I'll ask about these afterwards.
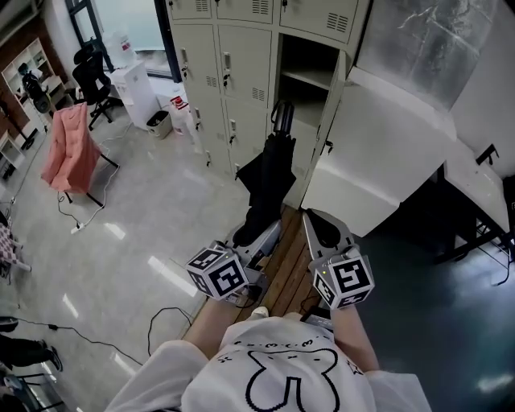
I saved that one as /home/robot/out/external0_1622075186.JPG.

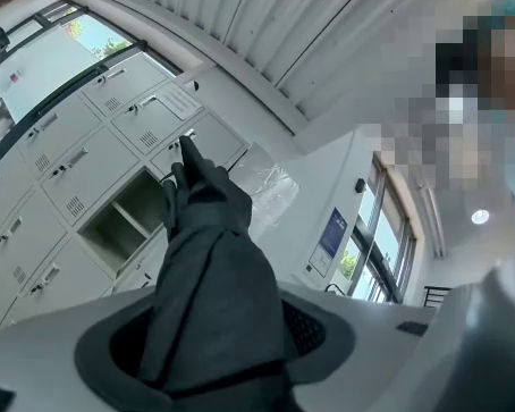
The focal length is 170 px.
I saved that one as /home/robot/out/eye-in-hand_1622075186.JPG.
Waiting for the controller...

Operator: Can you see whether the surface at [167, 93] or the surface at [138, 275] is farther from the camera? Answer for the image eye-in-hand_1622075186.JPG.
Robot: surface at [167, 93]
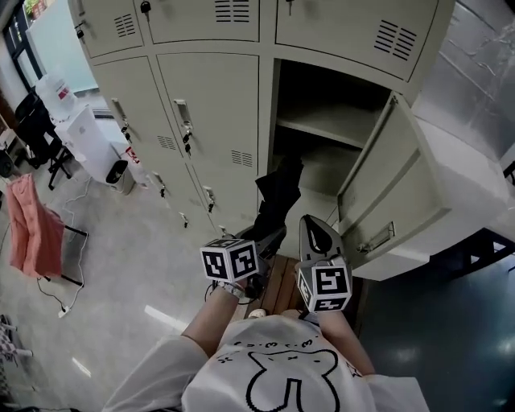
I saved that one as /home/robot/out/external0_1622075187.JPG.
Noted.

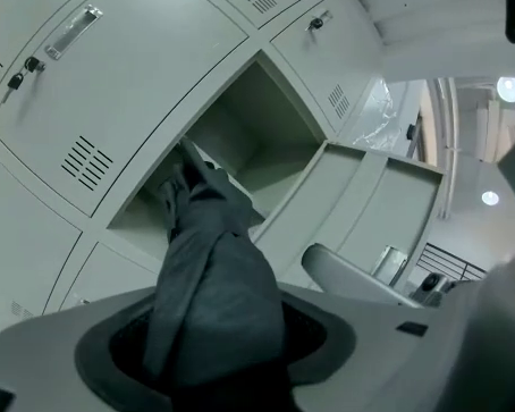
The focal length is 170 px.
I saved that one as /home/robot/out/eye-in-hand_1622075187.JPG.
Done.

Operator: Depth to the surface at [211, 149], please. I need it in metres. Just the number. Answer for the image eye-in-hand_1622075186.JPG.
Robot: 0.787
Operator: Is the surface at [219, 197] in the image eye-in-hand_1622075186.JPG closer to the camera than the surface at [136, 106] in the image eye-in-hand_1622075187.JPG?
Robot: yes
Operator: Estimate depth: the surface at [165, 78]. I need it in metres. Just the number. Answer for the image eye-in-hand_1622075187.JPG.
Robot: 0.186
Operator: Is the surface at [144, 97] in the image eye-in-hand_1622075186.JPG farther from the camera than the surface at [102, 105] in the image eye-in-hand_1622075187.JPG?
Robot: yes
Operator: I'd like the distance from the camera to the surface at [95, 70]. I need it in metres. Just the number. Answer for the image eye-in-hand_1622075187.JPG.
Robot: 0.128
